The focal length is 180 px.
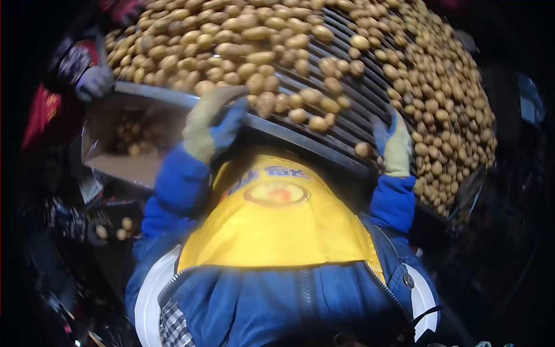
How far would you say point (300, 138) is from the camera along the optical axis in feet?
1.262

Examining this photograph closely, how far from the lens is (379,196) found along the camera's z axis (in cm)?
35.1

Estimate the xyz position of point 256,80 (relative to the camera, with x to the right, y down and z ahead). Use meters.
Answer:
(-0.070, -0.243, 0.324)

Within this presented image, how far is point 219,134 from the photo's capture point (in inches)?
9.56

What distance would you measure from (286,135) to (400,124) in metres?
0.260

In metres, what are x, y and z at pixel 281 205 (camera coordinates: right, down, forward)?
(-0.009, 0.013, 0.191)

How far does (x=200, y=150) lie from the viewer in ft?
0.806

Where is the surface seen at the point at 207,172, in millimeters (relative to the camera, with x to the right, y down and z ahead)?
(-132, -33, 266)

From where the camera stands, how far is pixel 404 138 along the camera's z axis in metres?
0.312

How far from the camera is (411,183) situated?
0.324 metres

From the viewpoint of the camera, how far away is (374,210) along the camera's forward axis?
36.4 cm

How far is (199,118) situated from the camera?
22.0 centimetres

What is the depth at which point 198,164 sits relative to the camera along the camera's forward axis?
25.5 cm
